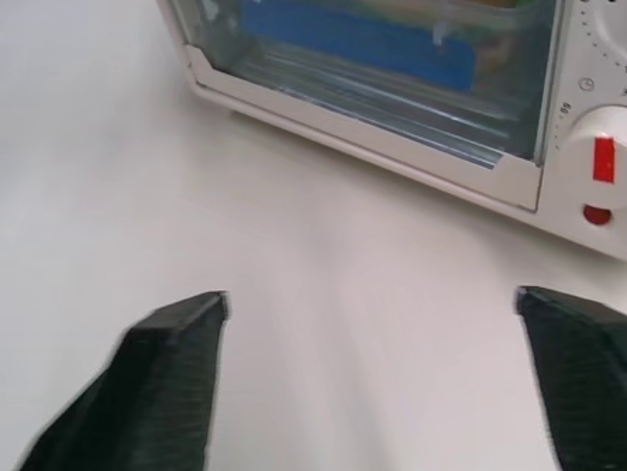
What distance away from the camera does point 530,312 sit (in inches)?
3.77

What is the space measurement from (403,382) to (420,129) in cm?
13.2

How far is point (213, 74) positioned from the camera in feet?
1.218

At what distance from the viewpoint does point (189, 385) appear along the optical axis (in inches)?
3.07

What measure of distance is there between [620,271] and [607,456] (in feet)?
0.713

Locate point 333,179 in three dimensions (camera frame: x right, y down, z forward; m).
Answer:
(0.013, -0.035, 0.351)

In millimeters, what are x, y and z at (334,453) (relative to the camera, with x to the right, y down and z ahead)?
(9, 91, 229)

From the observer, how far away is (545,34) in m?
0.234

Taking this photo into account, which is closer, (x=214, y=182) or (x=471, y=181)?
(x=471, y=181)

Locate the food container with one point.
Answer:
[358,41]

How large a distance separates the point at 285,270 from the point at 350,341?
64mm

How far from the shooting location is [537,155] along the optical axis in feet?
0.773

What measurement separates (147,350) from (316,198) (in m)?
0.274

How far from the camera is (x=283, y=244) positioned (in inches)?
12.75

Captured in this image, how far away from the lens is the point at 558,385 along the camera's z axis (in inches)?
3.21

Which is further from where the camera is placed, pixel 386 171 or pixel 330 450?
pixel 386 171

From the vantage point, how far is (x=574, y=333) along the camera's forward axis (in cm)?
7.7
